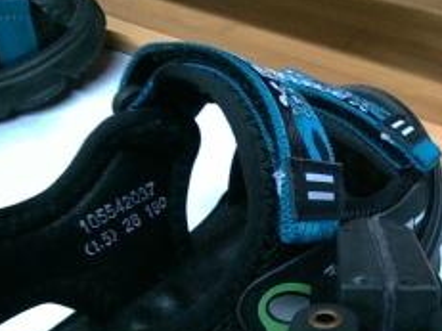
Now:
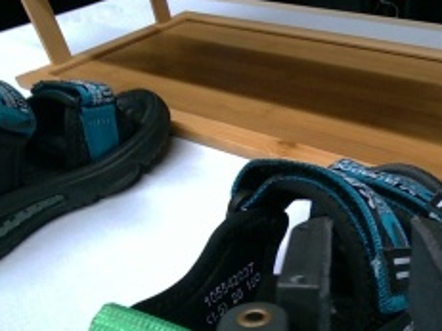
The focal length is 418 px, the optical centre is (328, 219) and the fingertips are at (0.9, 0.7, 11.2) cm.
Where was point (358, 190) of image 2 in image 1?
[268, 81]
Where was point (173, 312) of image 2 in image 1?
[22, 236]
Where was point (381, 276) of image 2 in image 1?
[285, 193]
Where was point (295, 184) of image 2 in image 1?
[186, 71]
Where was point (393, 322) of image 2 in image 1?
[303, 256]
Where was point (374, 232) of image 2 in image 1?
[280, 135]
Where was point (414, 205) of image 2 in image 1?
[362, 123]
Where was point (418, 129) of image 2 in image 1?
[394, 57]
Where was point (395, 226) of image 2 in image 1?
[317, 136]
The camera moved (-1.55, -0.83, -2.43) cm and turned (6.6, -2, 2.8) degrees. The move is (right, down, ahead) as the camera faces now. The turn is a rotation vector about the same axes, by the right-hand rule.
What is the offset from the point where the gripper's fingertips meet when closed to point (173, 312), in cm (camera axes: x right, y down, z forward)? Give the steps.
In image 1: (22, 236)
Lens distortion: small
Corrected for the turn = (22, 236) rotated by (-6.6, 2, -2.8) degrees = (42, 298)
Shift in x = 42 − 173 = -131 px
Pixels from centre = 42 − 328 = -286 px
Depth = (focal length × move right − pixels from centre × move ahead) / shift = (418 × (-1.55) − (-286) × (-2.43)) / (-131) = (-647.9 − 694.98) / (-131) = -1342.88 / (-131) = 10.3 cm
Right of the camera = (x − centre x) × depth / focal length = (173 − 328) × 10.3 / 418 = -3.8 cm
Down from the camera = (y − centre y) × depth / focal length = (312 − 219) × 10.3 / 418 = 2.3 cm
From the fingertips = (right, down, depth) − fingertips = (-3.8, 2.3, 10.3) − (0.9, 0.7, 11.2) = (-4.7, 1.6, -0.9) cm
Would closing now pinch that exact spot? maybe
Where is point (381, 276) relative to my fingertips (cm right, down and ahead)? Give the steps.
In image 1: (285, 193)
Lens distortion: small
Corrected for the turn = (285, 193) rotated by (-6.6, 2, -2.8) degrees = (300, 243)
Shift in x = 300 − 381 = -81 px
Pixels from centre = 300 − 328 = -28 px
Depth = (focal length × move right − pixels from centre × move ahead) / shift = (418 × (-1.55) − (-28) × (-2.43)) / (-81) = (-647.9 − 68.04) / (-81) = -715.94 / (-81) = 8.8 cm
Right of the camera = (x − centre x) × depth / focal length = (381 − 328) × 8.8 / 418 = 1.1 cm
Down from the camera = (y − centre y) × depth / focal length = (276 − 219) × 8.8 / 418 = 1.2 cm
From the fingertips = (right, down, depth) − fingertips = (1.1, 1.2, 8.8) − (0.9, 0.7, 11.2) = (0.2, 0.5, -2.4) cm
Would closing now pinch that exact spot? yes
